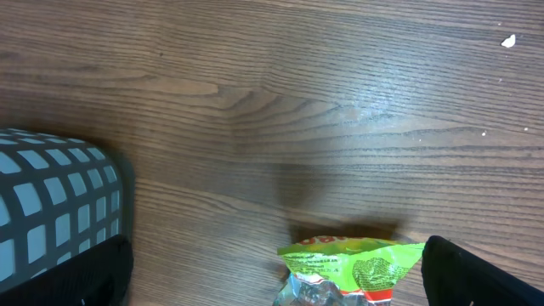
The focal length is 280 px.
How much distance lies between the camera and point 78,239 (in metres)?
0.229

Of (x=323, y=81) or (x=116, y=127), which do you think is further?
(x=116, y=127)

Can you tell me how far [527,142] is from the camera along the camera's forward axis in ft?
0.894

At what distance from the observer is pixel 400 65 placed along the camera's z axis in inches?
10.92

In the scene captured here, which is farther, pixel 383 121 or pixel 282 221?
pixel 282 221

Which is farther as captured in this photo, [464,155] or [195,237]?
[195,237]

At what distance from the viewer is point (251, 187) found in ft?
1.036

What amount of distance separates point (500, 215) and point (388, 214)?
11.2 cm

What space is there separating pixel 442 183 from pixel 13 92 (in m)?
0.512

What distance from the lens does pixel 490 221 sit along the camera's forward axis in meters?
0.288

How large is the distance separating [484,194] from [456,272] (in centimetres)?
27.2

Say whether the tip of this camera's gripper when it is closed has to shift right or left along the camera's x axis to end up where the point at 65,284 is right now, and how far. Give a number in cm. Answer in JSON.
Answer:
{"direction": "left", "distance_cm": 5.0}

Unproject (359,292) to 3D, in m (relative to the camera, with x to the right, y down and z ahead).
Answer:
(0.085, 0.138, 0.271)

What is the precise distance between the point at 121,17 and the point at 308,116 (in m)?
0.236

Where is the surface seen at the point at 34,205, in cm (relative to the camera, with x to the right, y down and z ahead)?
(-16.3, 3.5, 18.6)

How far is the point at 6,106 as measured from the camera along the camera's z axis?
34.1 centimetres

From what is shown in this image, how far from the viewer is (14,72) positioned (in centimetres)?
33.3

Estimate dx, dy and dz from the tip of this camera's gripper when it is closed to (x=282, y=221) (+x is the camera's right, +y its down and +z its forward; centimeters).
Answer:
(1.1, 4.4, 22.1)

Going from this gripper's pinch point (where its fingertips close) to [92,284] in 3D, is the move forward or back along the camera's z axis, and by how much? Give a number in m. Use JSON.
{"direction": "back", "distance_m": 0.020}

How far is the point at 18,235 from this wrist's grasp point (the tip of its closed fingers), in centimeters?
18.1

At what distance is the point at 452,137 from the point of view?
0.281m

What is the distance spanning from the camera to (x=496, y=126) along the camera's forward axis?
274 millimetres

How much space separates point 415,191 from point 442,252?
0.235 metres

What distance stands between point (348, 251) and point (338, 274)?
0.027 m

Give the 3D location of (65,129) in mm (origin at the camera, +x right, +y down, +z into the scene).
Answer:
(-256, -29, 336)
